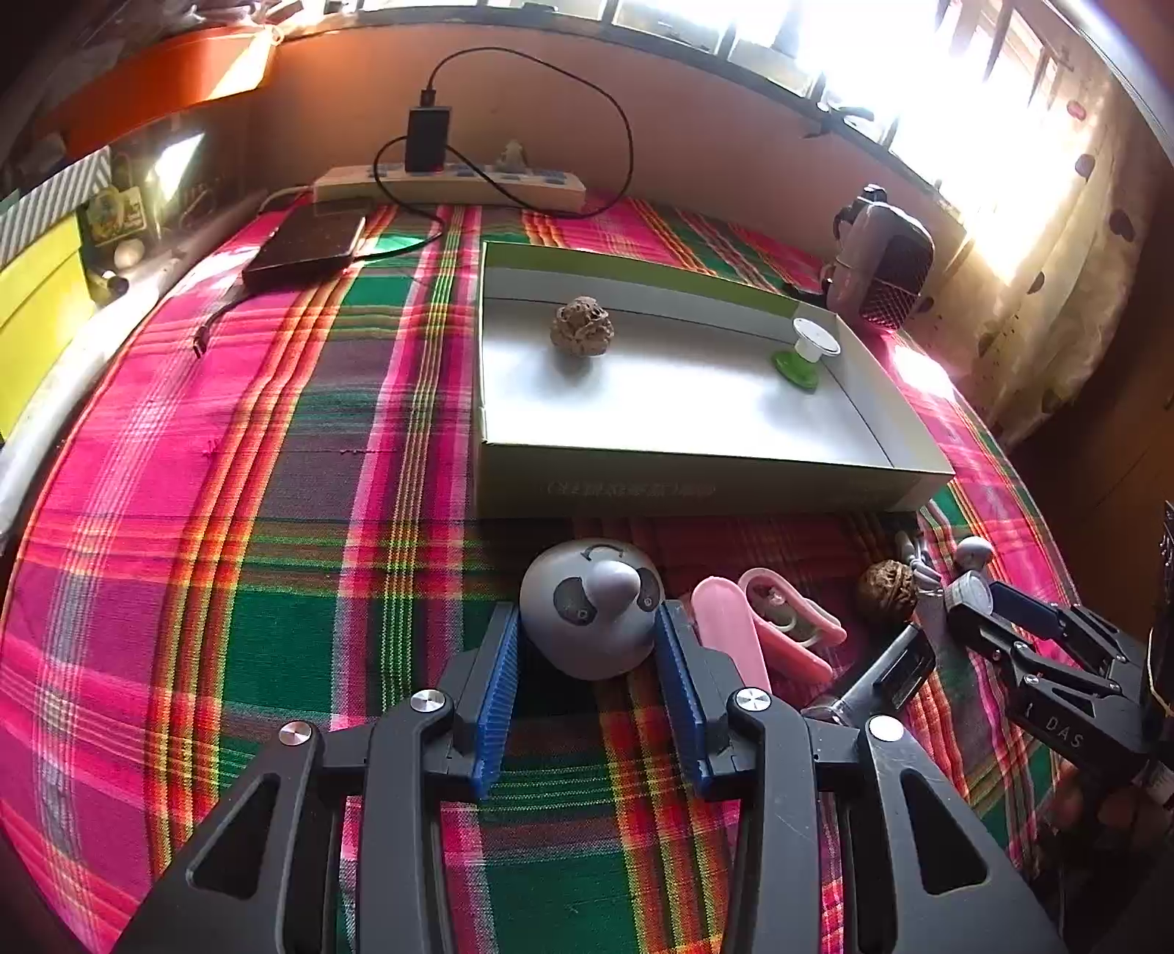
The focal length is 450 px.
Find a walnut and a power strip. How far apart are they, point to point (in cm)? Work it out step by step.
Walnut: pixel (580, 329), depth ≈ 19.1 cm
Power strip: pixel (450, 187), depth ≈ 31.9 cm
Gap in the image plane ≈ 23.4 cm
Depth gap = 31.9 − 19.1 = 12.8 cm
Distance = √(gap in the image plane² + depth gap²) = √(23.4² + 12.8²) = 26.7 cm
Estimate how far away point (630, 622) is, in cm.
11.2
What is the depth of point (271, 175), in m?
0.328
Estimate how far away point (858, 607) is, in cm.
15.6
